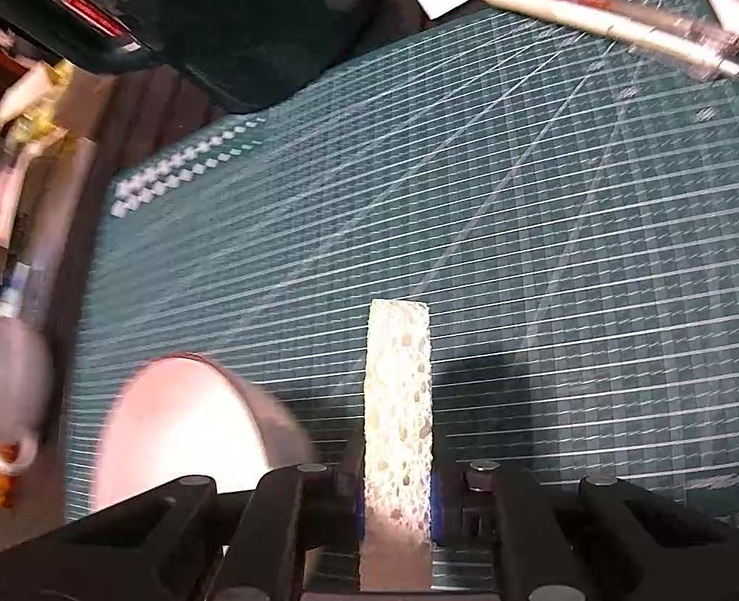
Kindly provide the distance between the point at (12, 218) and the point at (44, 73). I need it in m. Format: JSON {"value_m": 0.162}
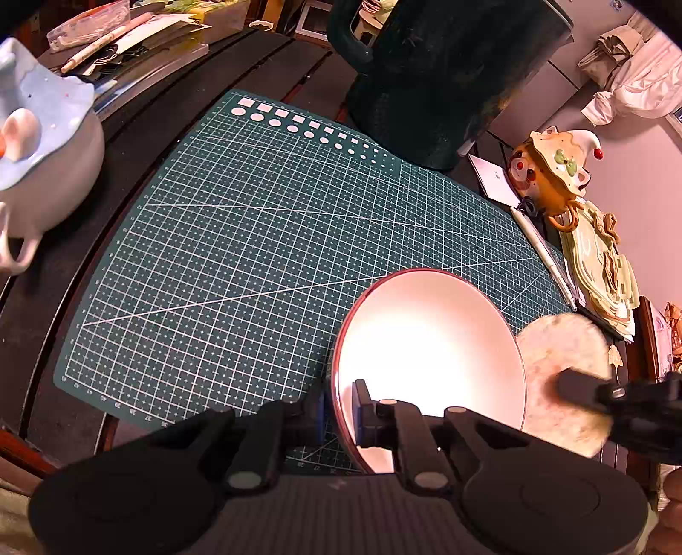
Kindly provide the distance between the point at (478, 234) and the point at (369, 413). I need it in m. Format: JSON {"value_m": 0.247}
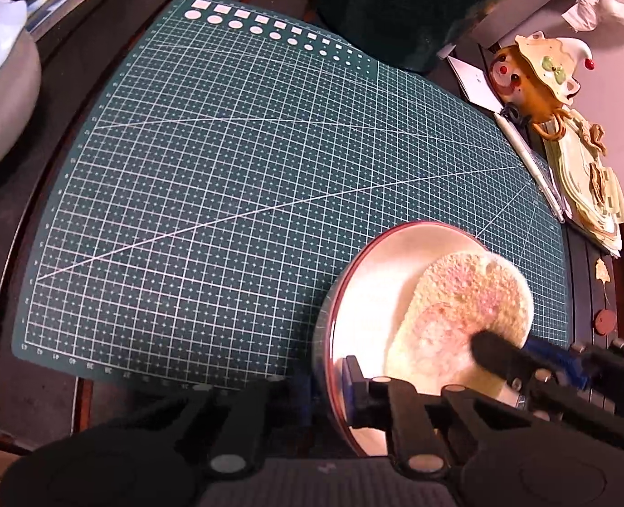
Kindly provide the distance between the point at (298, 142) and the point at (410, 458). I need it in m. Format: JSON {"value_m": 0.189}
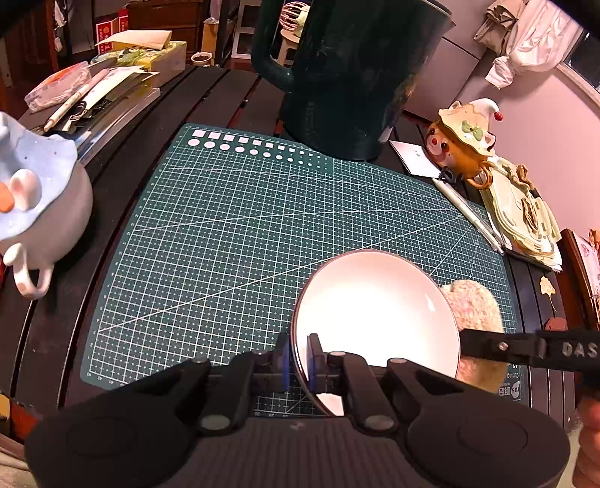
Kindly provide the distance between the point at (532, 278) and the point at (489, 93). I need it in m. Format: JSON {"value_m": 1.474}
